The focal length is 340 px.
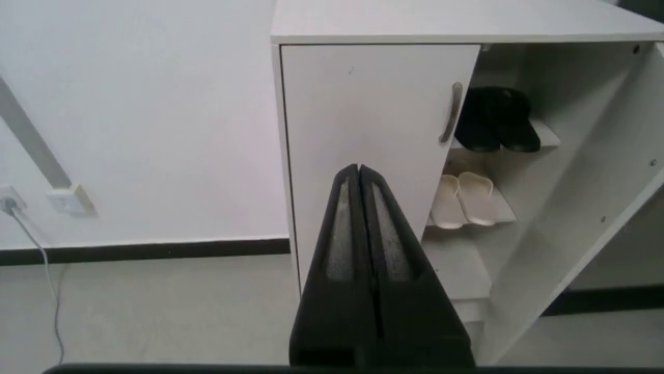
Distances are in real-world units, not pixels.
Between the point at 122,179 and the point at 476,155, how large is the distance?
2.692 ft

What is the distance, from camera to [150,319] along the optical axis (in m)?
0.86

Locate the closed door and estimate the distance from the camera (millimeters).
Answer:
[362, 104], 410 millimeters

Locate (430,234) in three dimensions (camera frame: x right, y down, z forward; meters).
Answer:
(0.260, 0.114, 0.890)

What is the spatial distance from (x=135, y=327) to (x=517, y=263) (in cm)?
90.3

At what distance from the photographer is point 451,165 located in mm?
773

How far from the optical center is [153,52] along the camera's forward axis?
59.6cm

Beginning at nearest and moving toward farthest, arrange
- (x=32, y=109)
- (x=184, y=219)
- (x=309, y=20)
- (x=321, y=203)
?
(x=309, y=20)
(x=321, y=203)
(x=32, y=109)
(x=184, y=219)

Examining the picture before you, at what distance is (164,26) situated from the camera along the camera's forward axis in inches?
22.43

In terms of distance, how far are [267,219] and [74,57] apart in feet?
1.72

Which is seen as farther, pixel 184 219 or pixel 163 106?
pixel 184 219

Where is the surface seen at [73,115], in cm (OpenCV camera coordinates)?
(-50.9, -14.8, 66.5)

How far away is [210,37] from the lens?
0.59 meters

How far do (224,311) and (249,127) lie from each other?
484 mm

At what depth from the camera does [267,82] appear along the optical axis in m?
0.64

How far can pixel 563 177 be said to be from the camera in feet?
1.83

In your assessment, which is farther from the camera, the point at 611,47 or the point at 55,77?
the point at 55,77

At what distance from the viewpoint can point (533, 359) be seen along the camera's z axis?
815 millimetres
